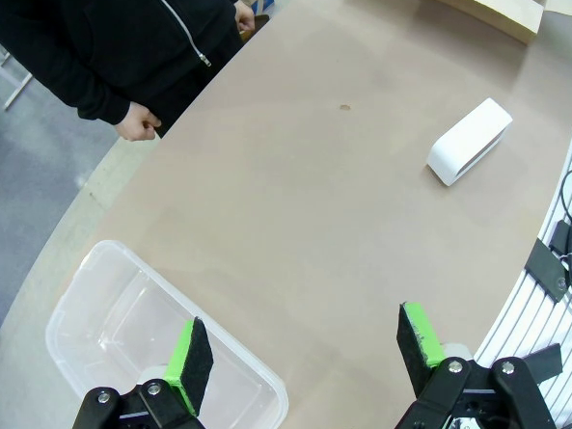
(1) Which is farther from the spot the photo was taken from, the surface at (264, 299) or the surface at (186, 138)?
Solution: the surface at (186, 138)
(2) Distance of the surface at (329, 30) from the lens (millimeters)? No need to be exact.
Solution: 585 millimeters
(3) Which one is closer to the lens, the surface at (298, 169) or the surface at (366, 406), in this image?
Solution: the surface at (366, 406)
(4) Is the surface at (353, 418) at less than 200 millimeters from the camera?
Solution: no
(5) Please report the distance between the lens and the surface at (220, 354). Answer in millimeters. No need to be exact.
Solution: 458 millimeters
